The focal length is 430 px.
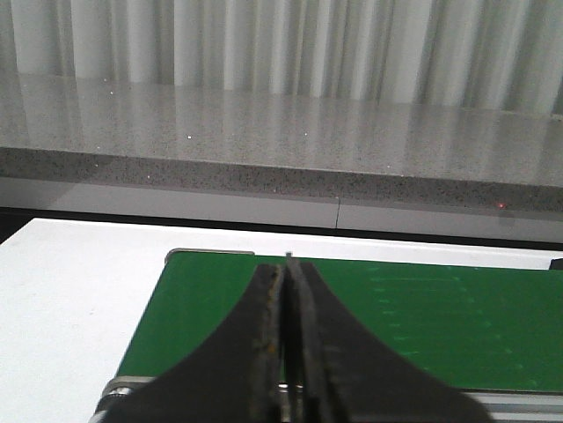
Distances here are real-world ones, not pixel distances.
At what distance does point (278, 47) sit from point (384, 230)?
555 millimetres

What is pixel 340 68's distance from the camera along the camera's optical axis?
1.018 meters

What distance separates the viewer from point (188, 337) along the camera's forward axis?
293 millimetres

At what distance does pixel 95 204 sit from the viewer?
1.946 feet

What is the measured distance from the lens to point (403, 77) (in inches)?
40.59

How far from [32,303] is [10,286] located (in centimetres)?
4.2

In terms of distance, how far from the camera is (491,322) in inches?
12.98

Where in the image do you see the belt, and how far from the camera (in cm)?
(422, 327), 31.9 cm

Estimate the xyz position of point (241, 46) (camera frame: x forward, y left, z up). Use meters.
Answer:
(1.004, 0.095, 0.337)

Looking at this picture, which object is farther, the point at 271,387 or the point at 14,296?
the point at 14,296

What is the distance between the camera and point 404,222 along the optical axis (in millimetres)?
599

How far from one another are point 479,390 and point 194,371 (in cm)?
25.9

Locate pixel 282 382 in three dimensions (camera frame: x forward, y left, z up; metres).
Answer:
(0.109, 0.000, -0.048)

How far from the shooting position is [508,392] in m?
0.265

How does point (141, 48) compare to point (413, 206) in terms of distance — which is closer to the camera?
point (413, 206)

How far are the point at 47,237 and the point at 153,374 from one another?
358mm

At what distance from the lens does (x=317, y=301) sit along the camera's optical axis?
0.091 metres

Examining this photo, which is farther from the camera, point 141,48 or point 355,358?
point 141,48
